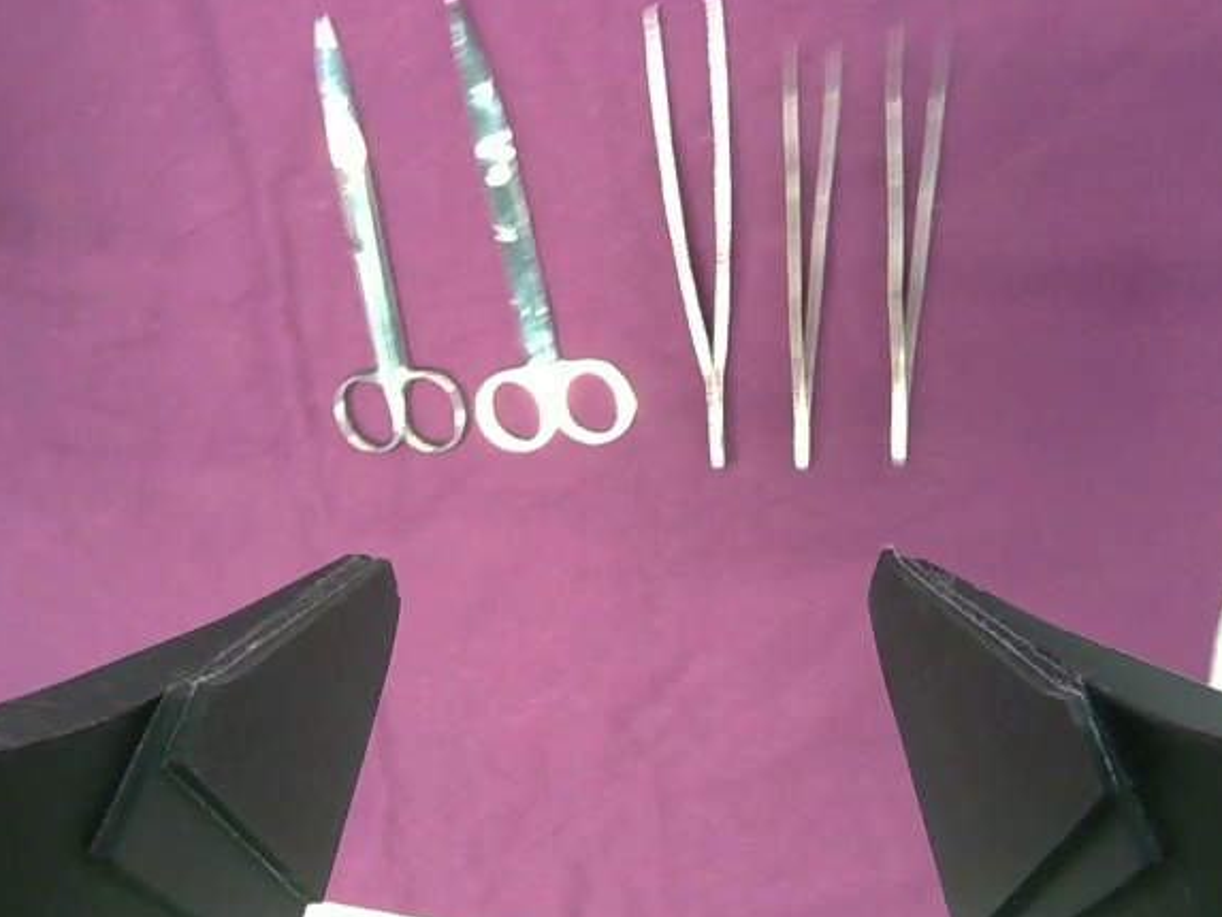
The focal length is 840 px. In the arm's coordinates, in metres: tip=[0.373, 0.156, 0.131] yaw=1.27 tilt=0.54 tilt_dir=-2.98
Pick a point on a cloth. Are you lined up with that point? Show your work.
Cloth: at (638, 655)
Where the gripper would land: (722, 375)
Error right in the image ~ -0.025 m
Error up in the image ~ -0.107 m
Image right, in the arm's axes = (cos(yaw), sin(yaw)) = (cos(1.27), sin(1.27)) = (0.296, 0.955)
Image up, in the arm's axes = (-sin(yaw), cos(yaw)) = (-0.955, 0.296)
Move = error right * image right + error up * image up = -0.025 * (0.296, 0.955) + (-0.107) * (-0.955, 0.296) = (0.095, -0.056) m
Target = tip + move = (0.373, 0.156) + (0.095, -0.056) = (0.468, 0.100) m
Length of the move = sqrt(0.095**2 + (-0.056)**2) = 0.110 m
Lined up (within 0.02 m)? 0.110 >= 0.02, so no
